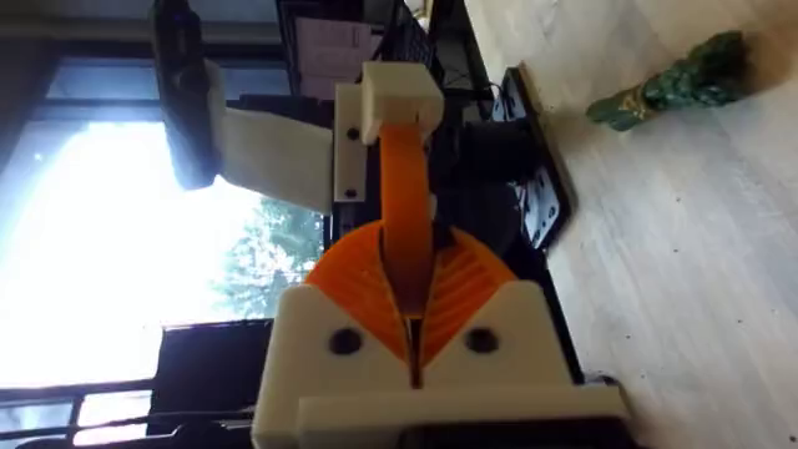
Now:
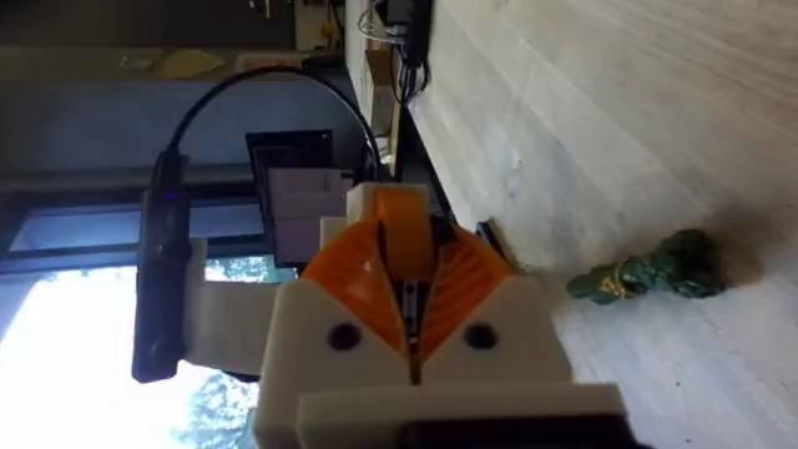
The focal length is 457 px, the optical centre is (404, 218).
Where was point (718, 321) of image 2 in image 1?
[732, 130]
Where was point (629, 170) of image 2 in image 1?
out of view
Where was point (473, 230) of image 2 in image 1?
[500, 79]
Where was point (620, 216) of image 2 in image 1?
[656, 35]
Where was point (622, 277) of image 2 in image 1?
[645, 94]
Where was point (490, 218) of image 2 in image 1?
[521, 63]
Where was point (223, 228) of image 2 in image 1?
[250, 92]
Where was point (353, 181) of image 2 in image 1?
[381, 42]
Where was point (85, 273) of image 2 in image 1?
[120, 124]
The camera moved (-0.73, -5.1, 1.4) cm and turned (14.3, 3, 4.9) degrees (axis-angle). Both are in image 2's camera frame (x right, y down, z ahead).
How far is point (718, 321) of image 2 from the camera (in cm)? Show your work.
In image 1: (732, 130)
Lens distortion: small
With the camera's turn undone = (732, 130) rotated by (-14.3, -3, -4.9) degrees = (687, 221)
Parallax in y = 221 − 321 = -100 px
Pixels from centre = 221 − 218 = 3 px
Depth = (focal length × move down − pixels from centre × move ahead) ÷ parallax = (457 × (-5.1) − 3 × 1.4) ÷ (-100) = (-2330.7 − 4.2) ÷ (-100) = -2334.9 ÷ (-100) = 23.3 cm
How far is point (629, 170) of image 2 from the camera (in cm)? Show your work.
In image 1: out of view, so can't triangulate
Depth by eye ≈ 29.3 cm
